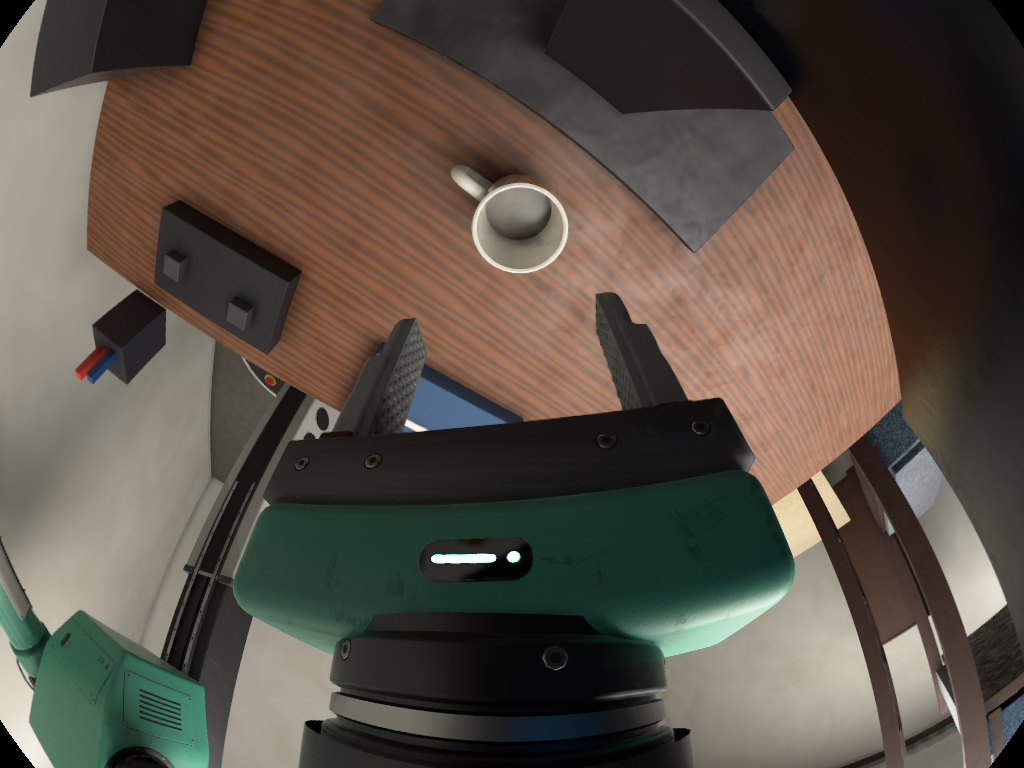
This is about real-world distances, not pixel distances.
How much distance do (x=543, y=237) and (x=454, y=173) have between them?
0.360ft

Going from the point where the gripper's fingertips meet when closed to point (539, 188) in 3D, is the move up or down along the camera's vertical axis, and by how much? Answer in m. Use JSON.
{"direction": "up", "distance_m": 0.121}

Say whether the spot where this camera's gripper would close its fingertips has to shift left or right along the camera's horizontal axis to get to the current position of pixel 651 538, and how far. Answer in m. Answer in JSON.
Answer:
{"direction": "right", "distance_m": 0.025}

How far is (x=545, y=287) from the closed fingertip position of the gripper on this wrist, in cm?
24.9

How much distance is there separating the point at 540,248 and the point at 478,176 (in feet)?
0.290

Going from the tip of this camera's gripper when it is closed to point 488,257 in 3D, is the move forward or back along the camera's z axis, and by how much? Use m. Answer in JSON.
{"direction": "forward", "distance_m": 0.126}

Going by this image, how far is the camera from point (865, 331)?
0.411 m

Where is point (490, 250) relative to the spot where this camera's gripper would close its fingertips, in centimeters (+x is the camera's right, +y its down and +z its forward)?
(-1.6, -8.7, 13.9)

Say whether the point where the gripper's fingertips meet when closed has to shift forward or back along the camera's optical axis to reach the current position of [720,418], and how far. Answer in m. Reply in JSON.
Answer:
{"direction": "back", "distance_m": 0.091}

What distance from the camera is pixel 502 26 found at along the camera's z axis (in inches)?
8.21

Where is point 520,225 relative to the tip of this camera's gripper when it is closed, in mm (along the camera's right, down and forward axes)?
(11, -131, 183)

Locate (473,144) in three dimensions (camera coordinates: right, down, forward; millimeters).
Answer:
(-36, -227, 298)

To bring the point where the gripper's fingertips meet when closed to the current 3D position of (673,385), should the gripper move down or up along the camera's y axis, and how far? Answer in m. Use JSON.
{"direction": "down", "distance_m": 0.027}

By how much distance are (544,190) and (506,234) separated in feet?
0.339

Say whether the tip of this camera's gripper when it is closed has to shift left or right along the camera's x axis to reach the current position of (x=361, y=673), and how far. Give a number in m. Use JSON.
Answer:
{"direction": "left", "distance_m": 0.019}

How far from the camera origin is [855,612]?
584 millimetres

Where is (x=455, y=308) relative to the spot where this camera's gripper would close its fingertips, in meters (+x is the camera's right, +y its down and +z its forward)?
(-0.062, -0.059, 0.249)

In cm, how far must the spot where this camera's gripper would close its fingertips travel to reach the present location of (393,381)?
5.9

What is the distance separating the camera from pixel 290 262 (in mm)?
365

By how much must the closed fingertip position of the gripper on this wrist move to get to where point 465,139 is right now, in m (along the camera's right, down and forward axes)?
(-0.042, -0.204, 0.132)
